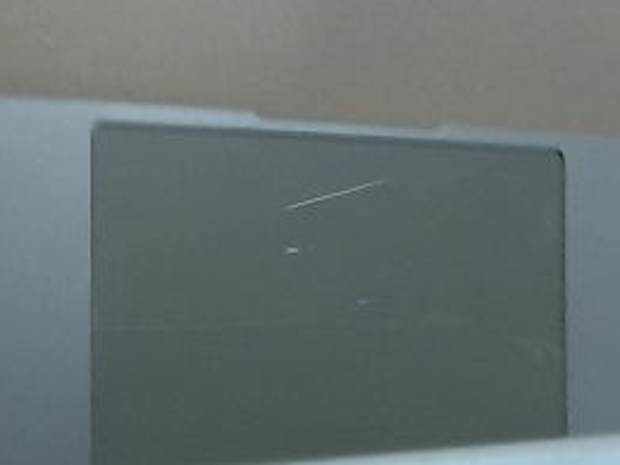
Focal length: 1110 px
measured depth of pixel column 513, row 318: 0.311 metres
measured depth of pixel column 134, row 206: 0.264 metres
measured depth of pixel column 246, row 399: 0.275 metres
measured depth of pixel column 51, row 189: 0.256 metres
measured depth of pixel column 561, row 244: 0.319 metres
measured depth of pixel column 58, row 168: 0.257 metres
